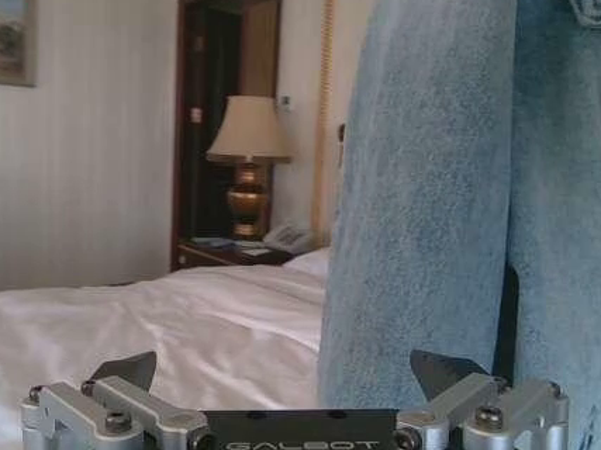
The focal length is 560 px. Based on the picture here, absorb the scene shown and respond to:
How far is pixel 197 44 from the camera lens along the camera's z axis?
3762mm

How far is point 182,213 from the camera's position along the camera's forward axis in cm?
387.0

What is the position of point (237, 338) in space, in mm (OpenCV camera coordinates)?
(-149, 267, 1294)

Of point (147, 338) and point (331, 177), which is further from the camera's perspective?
point (331, 177)

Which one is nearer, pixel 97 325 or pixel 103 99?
pixel 97 325

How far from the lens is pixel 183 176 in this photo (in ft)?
12.58

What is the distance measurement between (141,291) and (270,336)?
2.041 ft

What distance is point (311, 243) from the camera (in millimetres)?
2618

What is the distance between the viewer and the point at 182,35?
3.72 m

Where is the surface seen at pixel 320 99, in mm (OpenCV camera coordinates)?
(93, -609, 2728)

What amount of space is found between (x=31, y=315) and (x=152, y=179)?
2556 millimetres

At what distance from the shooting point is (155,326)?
53.71 inches

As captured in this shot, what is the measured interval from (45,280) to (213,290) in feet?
7.35

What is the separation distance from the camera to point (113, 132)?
141.37 inches

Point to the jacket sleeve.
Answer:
[479,172]

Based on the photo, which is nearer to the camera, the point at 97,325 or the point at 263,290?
the point at 97,325

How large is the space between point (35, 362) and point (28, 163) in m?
2.59

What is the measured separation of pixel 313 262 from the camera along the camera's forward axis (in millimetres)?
2137
